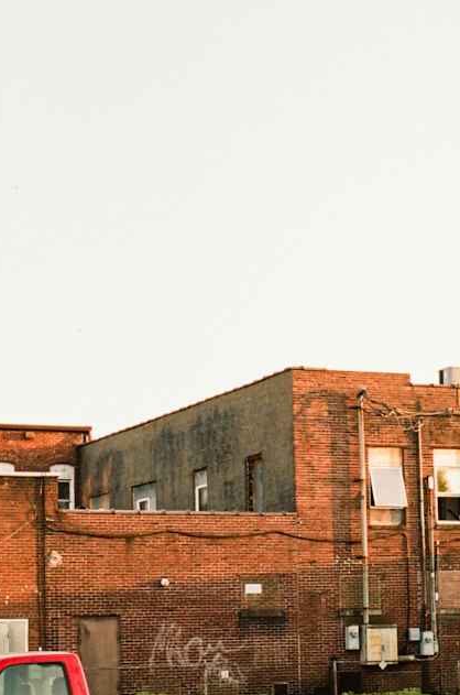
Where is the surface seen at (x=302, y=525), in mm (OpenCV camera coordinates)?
(1747, 4319, 36062)

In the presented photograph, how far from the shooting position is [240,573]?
35.1 m

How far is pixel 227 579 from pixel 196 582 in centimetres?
81

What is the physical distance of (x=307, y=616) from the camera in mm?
35741

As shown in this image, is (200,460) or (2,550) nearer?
(2,550)

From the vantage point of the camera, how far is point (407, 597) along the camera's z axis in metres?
36.8

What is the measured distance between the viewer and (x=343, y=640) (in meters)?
35.8

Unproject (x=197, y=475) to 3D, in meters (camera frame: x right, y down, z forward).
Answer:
(-0.92, 3.62, 42.23)

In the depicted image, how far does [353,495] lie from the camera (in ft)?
121

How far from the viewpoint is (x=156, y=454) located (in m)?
44.7

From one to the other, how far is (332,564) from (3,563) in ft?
27.0

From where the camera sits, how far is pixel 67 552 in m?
33.6

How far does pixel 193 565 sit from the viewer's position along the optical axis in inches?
1363

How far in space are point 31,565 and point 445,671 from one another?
10875 mm

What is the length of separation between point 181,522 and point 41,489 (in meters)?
3.42

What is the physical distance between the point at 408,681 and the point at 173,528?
7.24 metres

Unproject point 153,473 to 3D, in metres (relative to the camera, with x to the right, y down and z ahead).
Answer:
(-2.30, 3.77, 44.78)

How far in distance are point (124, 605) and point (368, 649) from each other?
6.16 m

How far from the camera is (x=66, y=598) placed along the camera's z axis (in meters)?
33.4

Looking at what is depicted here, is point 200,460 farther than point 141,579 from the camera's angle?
Yes
